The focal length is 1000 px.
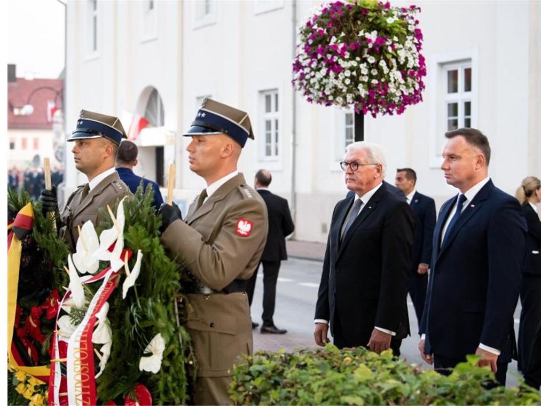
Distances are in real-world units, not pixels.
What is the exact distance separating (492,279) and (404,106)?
4526 mm

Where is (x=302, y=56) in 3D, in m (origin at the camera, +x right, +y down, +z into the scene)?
(0.28, -1.30, 8.84)

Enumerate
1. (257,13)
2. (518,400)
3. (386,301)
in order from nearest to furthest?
(518,400), (386,301), (257,13)

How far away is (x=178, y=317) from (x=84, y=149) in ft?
6.87

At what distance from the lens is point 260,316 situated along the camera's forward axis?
39.2 ft

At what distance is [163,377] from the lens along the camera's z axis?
360cm

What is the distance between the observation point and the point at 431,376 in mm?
2672

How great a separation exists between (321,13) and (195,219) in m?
4.94

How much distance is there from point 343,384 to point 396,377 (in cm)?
18

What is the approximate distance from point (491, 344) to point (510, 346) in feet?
1.20

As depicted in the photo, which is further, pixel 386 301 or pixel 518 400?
pixel 386 301

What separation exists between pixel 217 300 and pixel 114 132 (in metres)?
1.93

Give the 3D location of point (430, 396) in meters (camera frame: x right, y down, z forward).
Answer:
(0.41, 0.50, 2.57)

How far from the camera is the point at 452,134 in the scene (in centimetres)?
485

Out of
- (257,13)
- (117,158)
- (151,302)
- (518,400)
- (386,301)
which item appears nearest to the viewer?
(518,400)

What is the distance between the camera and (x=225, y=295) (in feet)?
13.4

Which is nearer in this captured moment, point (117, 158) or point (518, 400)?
point (518, 400)

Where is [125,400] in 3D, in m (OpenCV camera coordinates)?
(-0.54, 0.73, 3.70)

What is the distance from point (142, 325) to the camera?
142 inches

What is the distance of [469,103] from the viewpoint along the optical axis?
18751 mm

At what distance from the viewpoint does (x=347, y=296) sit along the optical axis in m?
5.48

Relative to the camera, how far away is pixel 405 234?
5.41 meters

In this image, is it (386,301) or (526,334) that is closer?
(386,301)
